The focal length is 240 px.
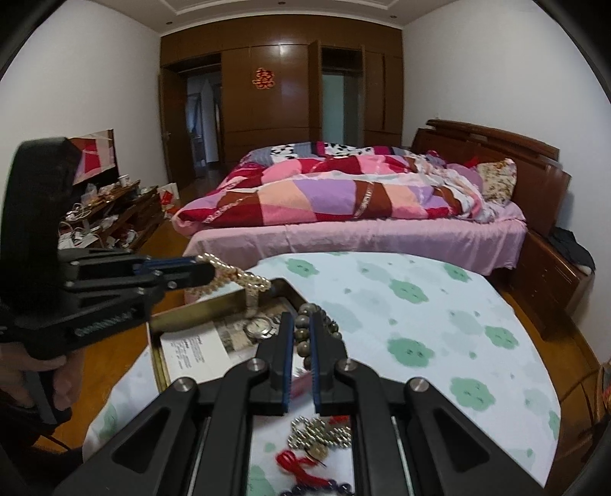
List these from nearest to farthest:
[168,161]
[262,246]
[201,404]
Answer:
1. [201,404]
2. [262,246]
3. [168,161]

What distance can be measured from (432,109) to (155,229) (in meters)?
3.520

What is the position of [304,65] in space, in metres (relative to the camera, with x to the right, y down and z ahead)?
(0.087, -2.690, 2.389)

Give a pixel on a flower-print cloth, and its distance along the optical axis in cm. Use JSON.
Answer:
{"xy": [420, 305], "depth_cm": 33.0}

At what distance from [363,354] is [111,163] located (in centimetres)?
236.8

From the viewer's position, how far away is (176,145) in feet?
9.667

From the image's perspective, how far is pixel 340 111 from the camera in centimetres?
343.2

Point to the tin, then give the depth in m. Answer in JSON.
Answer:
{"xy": [194, 345], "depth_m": 0.270}

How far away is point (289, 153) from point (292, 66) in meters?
1.845

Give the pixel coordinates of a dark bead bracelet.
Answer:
(330, 327)

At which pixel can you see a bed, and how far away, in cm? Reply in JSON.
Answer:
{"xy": [363, 228], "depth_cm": 92.5}

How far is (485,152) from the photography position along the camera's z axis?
1319 millimetres

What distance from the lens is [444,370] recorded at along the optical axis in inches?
9.10

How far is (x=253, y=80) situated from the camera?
2.446 m

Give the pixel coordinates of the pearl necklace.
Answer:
(239,280)

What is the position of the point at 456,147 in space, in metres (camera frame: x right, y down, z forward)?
(1.522, -1.093, 1.681)

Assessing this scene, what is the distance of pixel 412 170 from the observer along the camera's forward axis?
1.319m

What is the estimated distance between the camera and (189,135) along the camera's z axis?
3.375 m

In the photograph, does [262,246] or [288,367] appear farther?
[262,246]

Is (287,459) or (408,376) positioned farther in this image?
(408,376)

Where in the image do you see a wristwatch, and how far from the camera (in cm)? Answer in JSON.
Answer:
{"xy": [259, 327], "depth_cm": 29.9}

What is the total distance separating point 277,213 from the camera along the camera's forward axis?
2.984 ft

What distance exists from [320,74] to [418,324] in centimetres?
314.8
